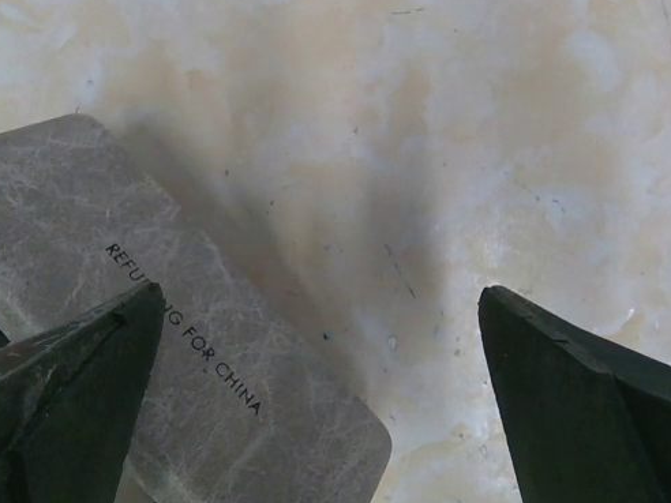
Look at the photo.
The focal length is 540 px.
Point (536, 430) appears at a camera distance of 113 millimeters.
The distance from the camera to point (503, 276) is 207 millimeters.
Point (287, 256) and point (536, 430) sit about 121 millimeters from each other.
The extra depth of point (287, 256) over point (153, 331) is 64 millimeters.
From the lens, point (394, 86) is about 203 millimeters away.
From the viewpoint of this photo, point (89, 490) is 108 millimeters away.
